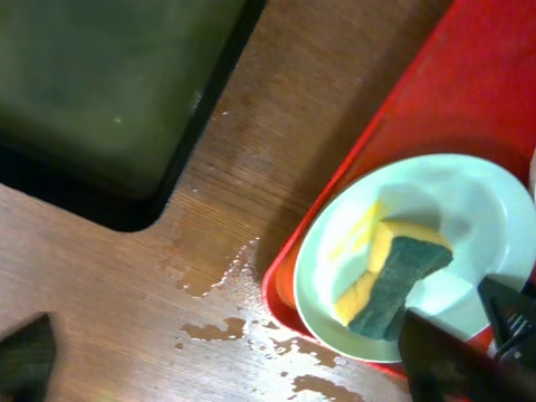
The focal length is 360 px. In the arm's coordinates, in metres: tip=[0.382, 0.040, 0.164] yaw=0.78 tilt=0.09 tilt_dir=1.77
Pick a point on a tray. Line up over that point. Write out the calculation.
Tray: at (493, 74)
Where the gripper would land: (216, 159)
Offset right in the image ≈ 0.184 m
Offset up in the image ≈ 0.058 m
Image right, in the arm's axes = (cos(yaw), sin(yaw)) = (cos(0.78), sin(0.78)) = (0.711, 0.703)
Image up, in the arm's axes = (-sin(yaw), cos(yaw)) = (-0.703, 0.711)
Move = offset right × image right + offset up × image up = 0.184 × (0.711, 0.703) + 0.058 × (-0.703, 0.711) = (0.090, 0.171) m
Goal = tip + move = (0.382, 0.040) + (0.090, 0.171) = (0.472, 0.211) m
Length of the move = √(0.090² + 0.171²) = 0.193 m
Lined up before the move (within 0.02 m)? 0.193 ≥ 0.02, so no
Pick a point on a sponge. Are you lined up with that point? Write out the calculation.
Sponge: at (411, 251)
Where the gripper would land: (216, 159)
Offset right in the image ≈ 0.138 m
Offset up in the image ≈ -0.062 m
Image right, in the arm's axes = (cos(yaw), sin(yaw)) = (cos(0.78), sin(0.78)) = (0.711, 0.703)
Image up, in the arm's axes = (-sin(yaw), cos(yaw)) = (-0.703, 0.711)
Move = offset right × image right + offset up × image up = 0.138 × (0.711, 0.703) + (-0.062) × (-0.703, 0.711) = (0.142, 0.053) m
Goal = tip + move = (0.382, 0.040) + (0.142, 0.053) = (0.524, 0.093) m
Length of the move = √(0.142² + 0.053²) = 0.152 m
Lined up (within 0.02 m)? 0.152 ≥ 0.02, so no
